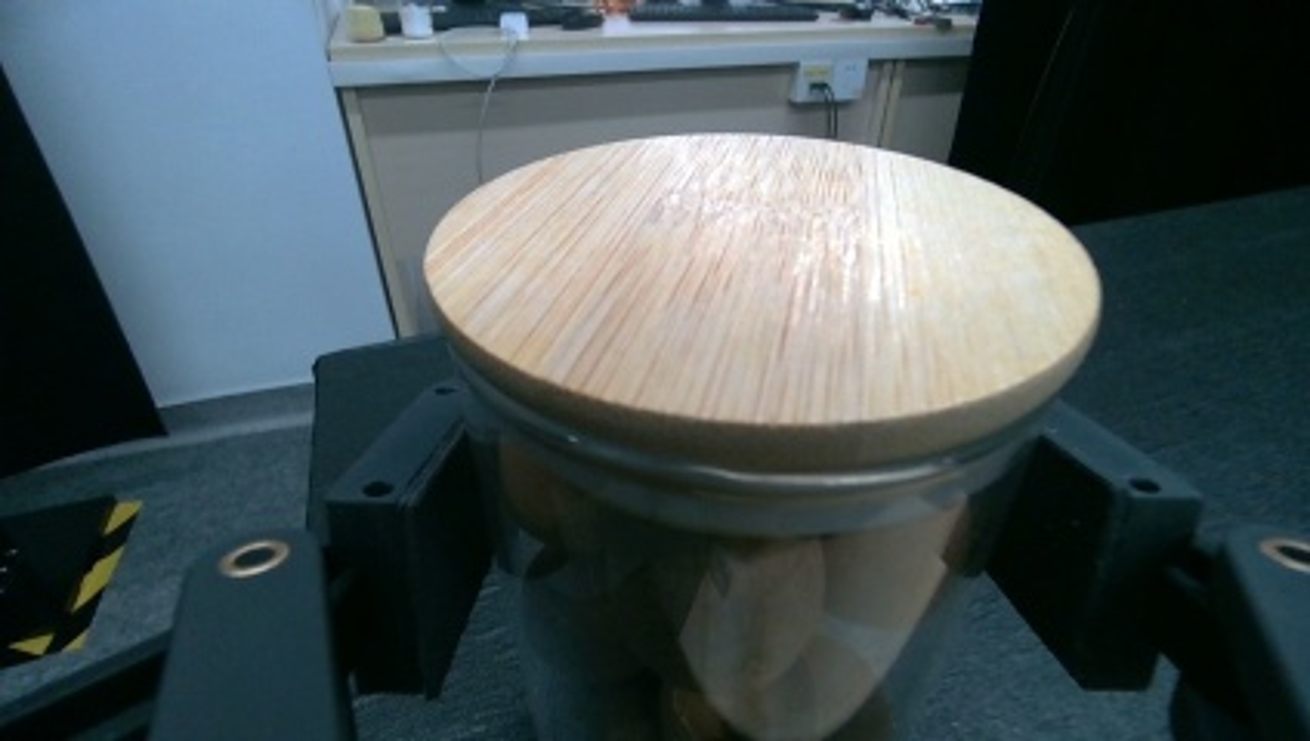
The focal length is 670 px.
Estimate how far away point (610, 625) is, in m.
0.068
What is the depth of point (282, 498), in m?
1.311
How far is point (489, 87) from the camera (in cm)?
137.2
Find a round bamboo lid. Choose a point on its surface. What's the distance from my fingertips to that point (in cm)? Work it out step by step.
Where the fingertips would meet: pixel (712, 415), depth ≈ 11.4 cm
Round bamboo lid: pixel (758, 301), depth ≈ 6.3 cm
Ahead = object depth − fingertip depth = 6.3 − 11.4 = -5.1 cm
Right of the fingertips ≈ 0.0 cm
Down from the fingertips ≈ -1.4 cm
Straight-line distance = √(ahead² + right² + down²) = √((-5.1)² + 0.0² + (-1.4)²) = 5.3 cm
